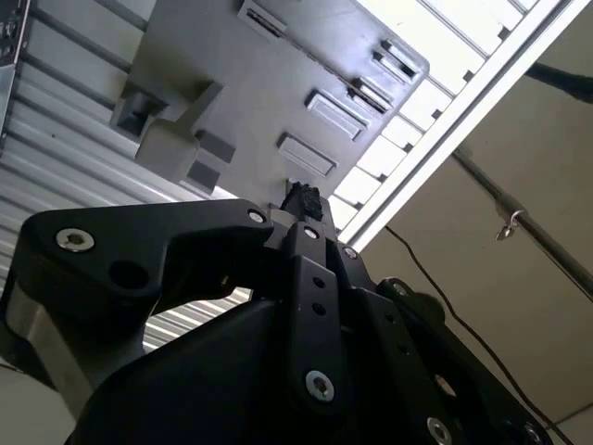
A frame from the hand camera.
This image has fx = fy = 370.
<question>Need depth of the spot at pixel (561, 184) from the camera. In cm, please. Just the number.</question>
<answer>126.6</answer>
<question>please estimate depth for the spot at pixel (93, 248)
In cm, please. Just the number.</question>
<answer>6.9</answer>
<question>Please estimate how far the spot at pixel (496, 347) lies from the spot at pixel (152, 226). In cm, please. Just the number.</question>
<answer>205.6</answer>
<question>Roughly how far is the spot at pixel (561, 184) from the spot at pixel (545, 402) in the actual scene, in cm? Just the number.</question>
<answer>147.1</answer>
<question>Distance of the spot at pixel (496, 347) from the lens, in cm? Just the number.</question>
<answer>176.7</answer>
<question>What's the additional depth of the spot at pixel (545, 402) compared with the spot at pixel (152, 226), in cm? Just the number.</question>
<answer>196.2</answer>
